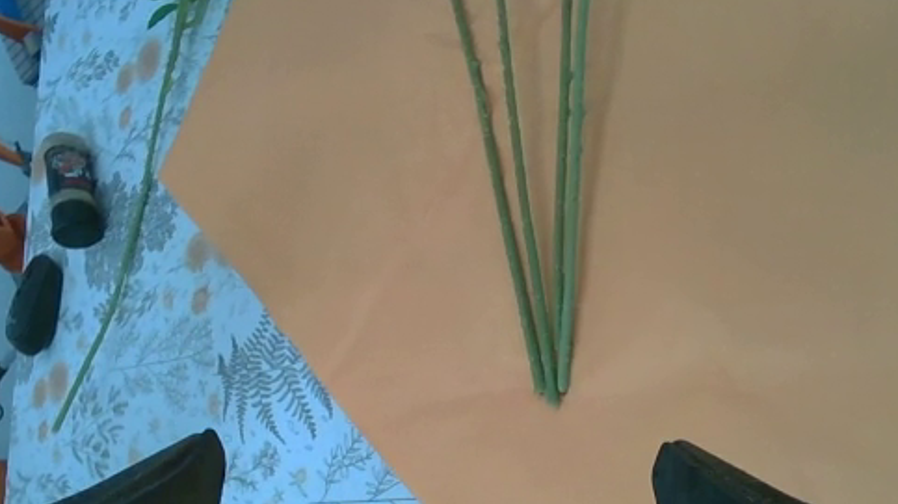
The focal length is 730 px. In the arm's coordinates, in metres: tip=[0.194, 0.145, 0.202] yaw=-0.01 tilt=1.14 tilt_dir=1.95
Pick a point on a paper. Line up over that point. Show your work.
Paper: pixel (809, 129)
Spot straight below the gripper: (740, 454)
Gap right in the picture ≈ 0.034 m
Gap up in the picture ≈ 0.128 m
Picture right, in the arm's axes = (cos(yaw), sin(yaw)) = (cos(-0.01), sin(-0.01)) = (1.000, -0.010)
Picture up, in the arm's axes = (-sin(yaw), cos(yaw)) = (0.010, 1.000)
Move = gap right * picture right + gap up * picture up = 0.034 * (1.000, -0.010) + 0.128 * (0.010, 1.000) = (0.035, 0.128) m
New position = tip + move = (0.194, 0.145) + (0.035, 0.128) = (0.229, 0.273) m
Distance to move = sqrt(0.035^2 + 0.128^2) = 0.133 m
Lined up before moving (within 0.02 m)? 0.133 >= 0.02, so no
